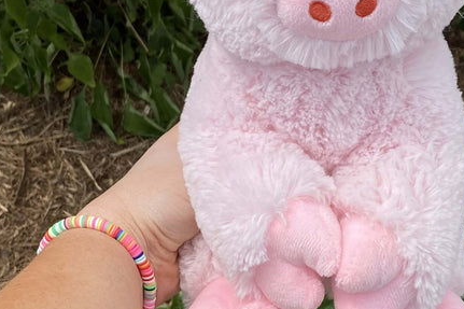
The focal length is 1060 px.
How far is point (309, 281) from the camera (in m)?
0.514
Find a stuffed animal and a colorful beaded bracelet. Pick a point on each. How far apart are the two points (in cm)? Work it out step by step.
Stuffed animal: pixel (324, 46), depth ≈ 49.3 cm
Colorful beaded bracelet: pixel (125, 243), depth ≈ 59.8 cm
Gap in the image plane ≈ 16.1 cm
Depth gap = 59.8 - 49.3 = 10.5 cm
Total distance = √(gap in the image plane² + depth gap²) = √(16.1² + 10.5²) = 19.2 cm
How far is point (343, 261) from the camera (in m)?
0.505
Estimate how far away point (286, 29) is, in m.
0.488
